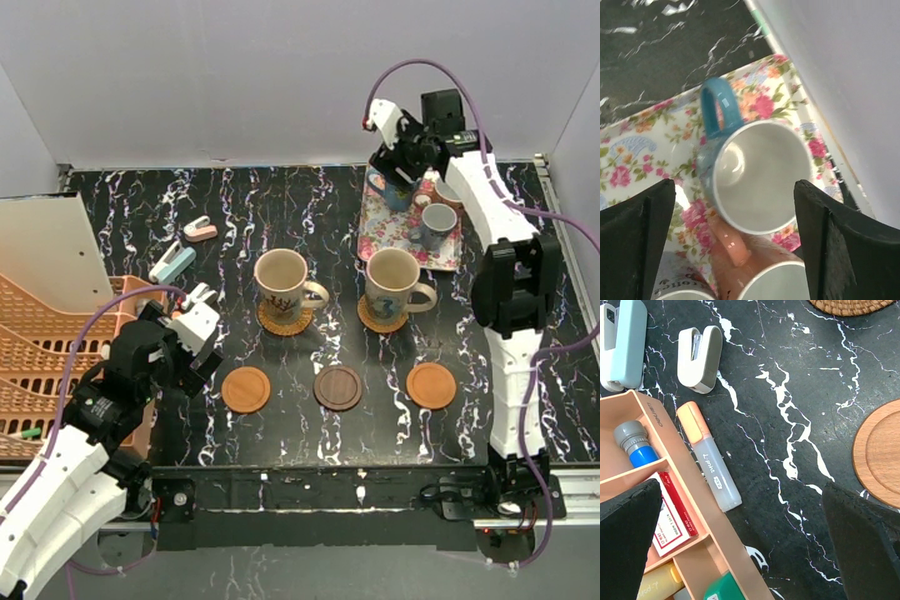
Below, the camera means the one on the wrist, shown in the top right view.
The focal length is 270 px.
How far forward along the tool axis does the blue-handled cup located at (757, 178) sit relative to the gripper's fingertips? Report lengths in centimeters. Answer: 6.6 centimeters.
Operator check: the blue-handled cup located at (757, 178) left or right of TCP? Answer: Right.
